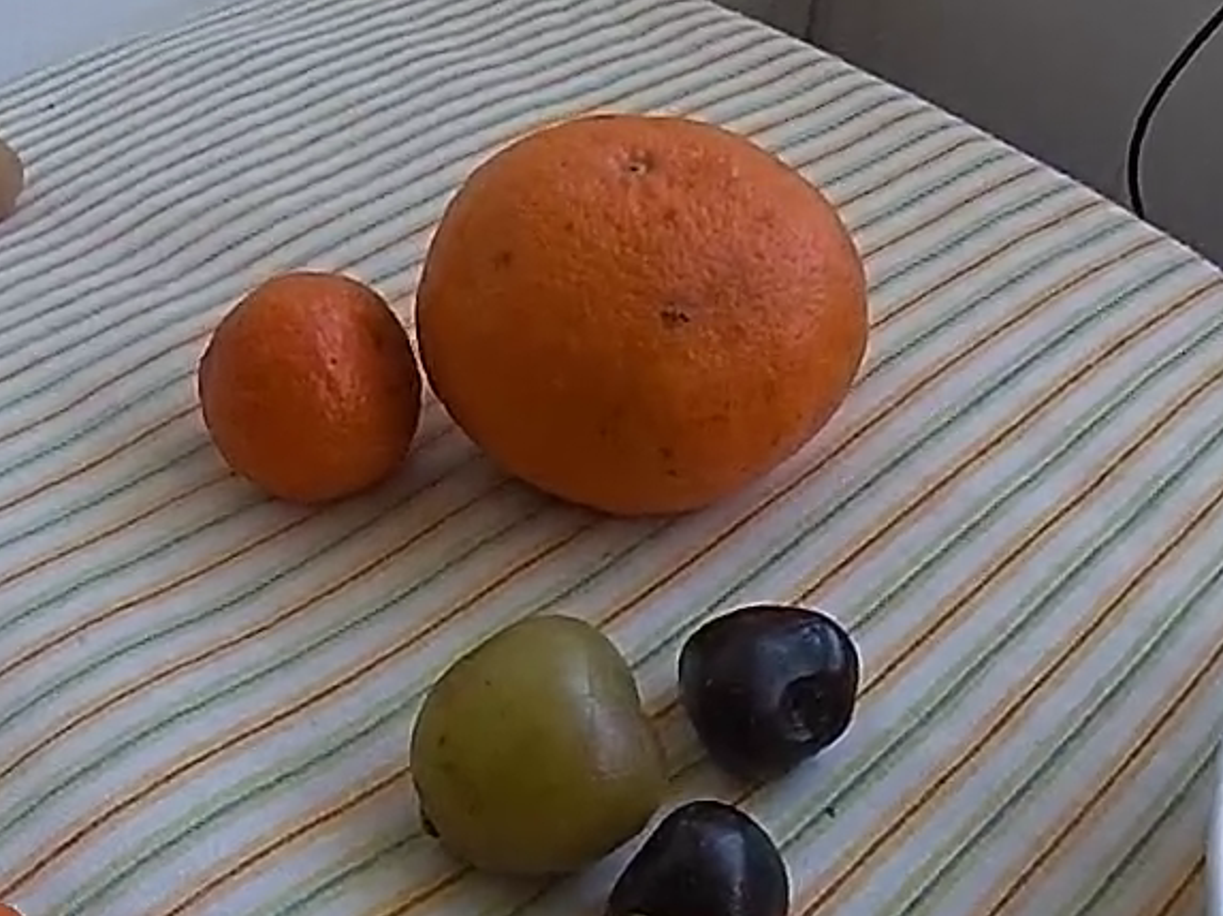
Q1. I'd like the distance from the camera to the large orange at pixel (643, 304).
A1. The camera is 0.19 meters from the large orange at pixel (643, 304).

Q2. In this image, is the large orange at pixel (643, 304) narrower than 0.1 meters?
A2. Yes.

